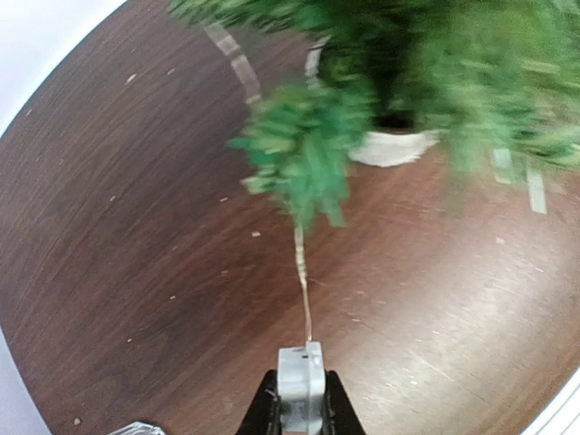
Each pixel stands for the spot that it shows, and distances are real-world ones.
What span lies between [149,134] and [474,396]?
37.0 cm

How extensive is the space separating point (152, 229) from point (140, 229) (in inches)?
0.52

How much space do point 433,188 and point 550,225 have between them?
0.388ft

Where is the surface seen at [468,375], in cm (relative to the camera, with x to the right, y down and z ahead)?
(13.4, 11.6, 19.4)

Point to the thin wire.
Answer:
(303, 276)

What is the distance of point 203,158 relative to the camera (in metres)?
0.251

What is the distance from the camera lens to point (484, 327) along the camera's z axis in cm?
19.9

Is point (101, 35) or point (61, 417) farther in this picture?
point (101, 35)

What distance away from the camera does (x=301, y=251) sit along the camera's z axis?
22.6 centimetres

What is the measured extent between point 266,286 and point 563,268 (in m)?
0.256

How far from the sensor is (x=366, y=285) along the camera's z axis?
0.217 meters

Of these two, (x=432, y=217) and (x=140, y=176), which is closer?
(x=432, y=217)

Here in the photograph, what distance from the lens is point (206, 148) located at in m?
0.253

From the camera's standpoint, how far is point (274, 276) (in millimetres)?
227

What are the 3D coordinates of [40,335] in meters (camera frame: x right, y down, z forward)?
(-0.296, 0.125, 0.249)

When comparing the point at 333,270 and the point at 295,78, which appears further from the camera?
the point at 295,78

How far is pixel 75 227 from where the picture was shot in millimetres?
261

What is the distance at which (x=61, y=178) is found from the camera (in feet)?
0.902
